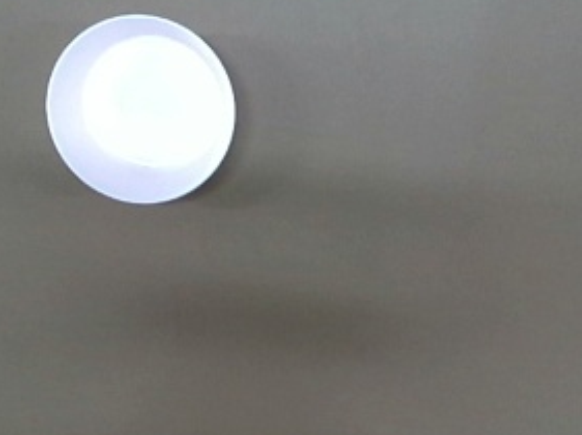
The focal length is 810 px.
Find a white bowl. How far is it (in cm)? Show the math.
Location: (141, 98)
Endpoints: (73, 40), (207, 175)
Apparent size = sqrt((207 - 73)^2 + (175 - 40)^2) = 190 px
Physical size: about 12.3 cm
Depth = focal length * physical size / apparent size = 810 * 12.3 / 190 = 52.4 cm
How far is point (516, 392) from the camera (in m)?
0.597
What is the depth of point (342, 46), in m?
0.544
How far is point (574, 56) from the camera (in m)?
0.544
